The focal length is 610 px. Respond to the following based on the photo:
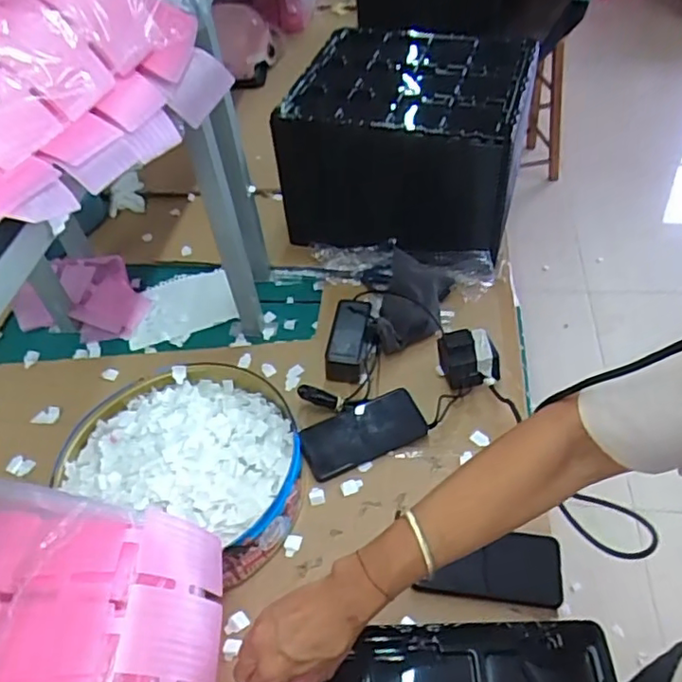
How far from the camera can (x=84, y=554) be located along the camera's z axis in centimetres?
54.0

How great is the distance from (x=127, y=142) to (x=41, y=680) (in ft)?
1.48

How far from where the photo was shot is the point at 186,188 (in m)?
1.25

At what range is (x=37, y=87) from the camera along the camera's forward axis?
1.598ft

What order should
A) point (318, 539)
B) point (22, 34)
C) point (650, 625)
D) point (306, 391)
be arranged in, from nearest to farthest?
point (22, 34) < point (318, 539) < point (306, 391) < point (650, 625)

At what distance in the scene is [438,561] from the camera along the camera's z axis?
19.48 inches

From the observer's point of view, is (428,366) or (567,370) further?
(567,370)

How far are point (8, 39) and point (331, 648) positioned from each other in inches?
22.03

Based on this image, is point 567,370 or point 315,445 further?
point 567,370

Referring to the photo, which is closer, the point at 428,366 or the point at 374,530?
the point at 374,530

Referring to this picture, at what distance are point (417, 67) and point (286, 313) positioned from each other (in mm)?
473

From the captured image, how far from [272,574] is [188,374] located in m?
0.30

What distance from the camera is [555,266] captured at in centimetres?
200.7

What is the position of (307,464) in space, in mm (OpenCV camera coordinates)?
(-43, 158, 778)

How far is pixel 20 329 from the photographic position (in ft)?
3.40

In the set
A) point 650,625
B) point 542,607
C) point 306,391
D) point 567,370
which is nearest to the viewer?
point 542,607

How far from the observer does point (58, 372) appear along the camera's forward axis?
96.7 cm

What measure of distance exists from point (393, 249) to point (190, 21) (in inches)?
20.13

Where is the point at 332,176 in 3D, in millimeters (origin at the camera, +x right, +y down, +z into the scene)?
(-13, -268, 992)

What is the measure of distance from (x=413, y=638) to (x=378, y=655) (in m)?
0.04

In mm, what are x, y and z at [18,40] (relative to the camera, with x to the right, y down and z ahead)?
(-261, -243, 492)

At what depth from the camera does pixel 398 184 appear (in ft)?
3.58

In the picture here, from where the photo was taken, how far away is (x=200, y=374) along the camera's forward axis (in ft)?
2.82
